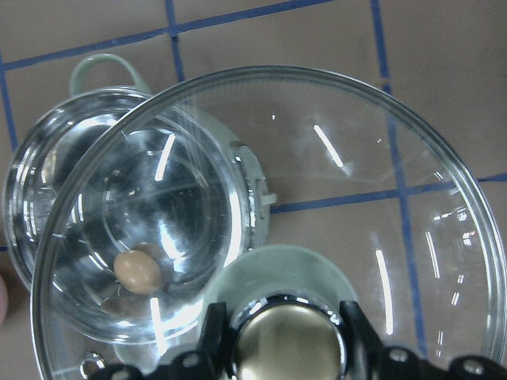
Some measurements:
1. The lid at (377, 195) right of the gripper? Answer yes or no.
Yes
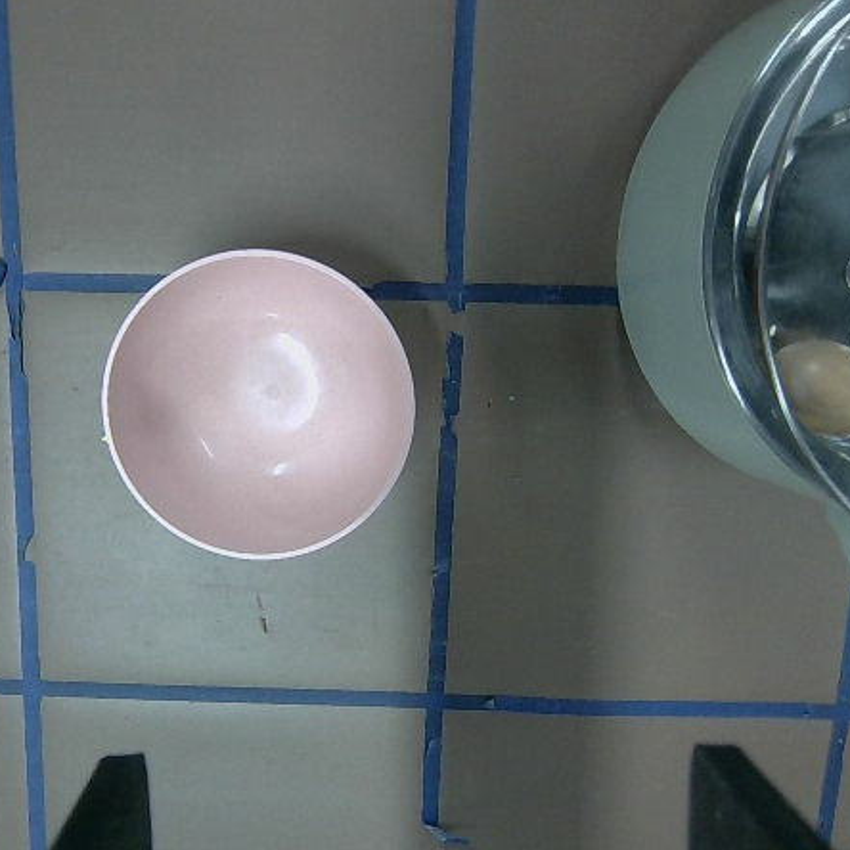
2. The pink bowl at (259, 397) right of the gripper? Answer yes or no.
No
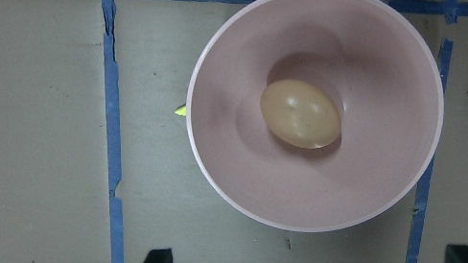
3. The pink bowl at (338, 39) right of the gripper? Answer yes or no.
Yes
